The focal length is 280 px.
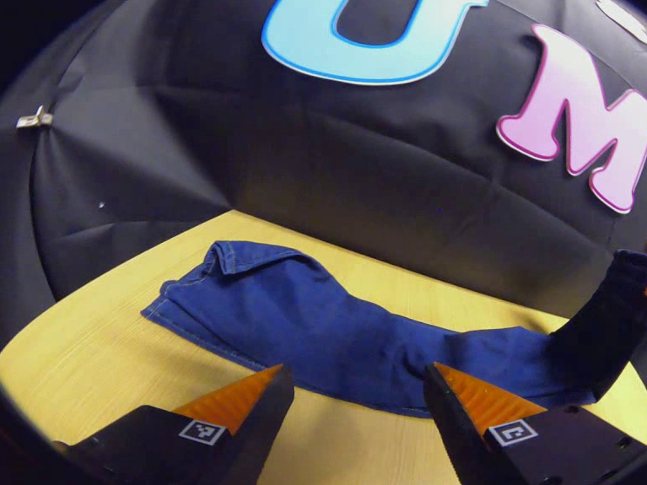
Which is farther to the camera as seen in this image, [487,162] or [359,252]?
[359,252]

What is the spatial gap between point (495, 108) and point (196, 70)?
1.548ft

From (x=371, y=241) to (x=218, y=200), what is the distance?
1.072 feet

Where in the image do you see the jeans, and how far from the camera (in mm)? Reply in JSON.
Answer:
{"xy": [328, 329], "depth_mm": 309}

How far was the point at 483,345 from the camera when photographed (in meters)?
0.276

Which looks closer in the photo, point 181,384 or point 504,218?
point 181,384

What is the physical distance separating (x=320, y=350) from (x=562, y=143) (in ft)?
1.541

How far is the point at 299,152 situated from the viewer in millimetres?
406

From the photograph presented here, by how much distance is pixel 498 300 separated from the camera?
0.486m

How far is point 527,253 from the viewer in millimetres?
390

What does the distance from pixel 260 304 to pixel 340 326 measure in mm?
102

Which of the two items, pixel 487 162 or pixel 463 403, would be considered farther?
pixel 487 162

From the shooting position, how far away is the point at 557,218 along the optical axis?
0.331 m

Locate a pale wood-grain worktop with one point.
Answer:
(100,362)

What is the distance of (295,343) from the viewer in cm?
28.3

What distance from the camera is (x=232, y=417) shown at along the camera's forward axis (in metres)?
0.083

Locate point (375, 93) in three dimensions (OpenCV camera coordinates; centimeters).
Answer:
(6.2, -22.7, 30.4)

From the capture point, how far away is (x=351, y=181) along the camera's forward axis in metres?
0.418

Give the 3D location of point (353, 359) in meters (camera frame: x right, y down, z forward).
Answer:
(0.031, 0.150, 0.277)
